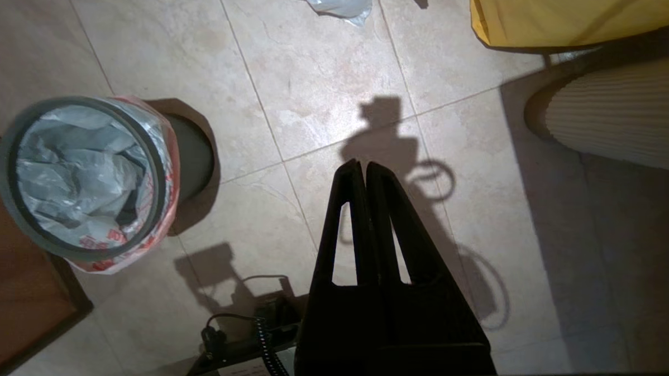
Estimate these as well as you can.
Q: At what distance from the camera does the point at 180,154 appear (inches)?
A: About 25.7 inches.
Q: Guess how far the point at 253,259 is from the lens. In inches, please.
A: About 33.5 inches.
Q: How far away does the point at 261,48 sit from the point where this was shot (inches)?
A: About 29.4 inches.
